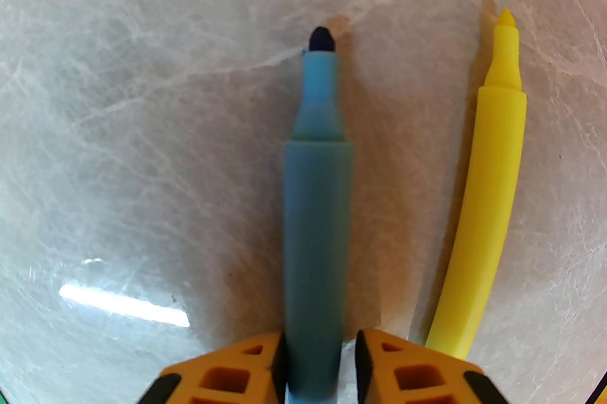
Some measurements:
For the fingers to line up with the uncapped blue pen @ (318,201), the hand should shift 1 mm left.
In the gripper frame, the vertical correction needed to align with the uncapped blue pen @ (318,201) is 46 mm up.
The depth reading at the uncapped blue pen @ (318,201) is 70 mm.
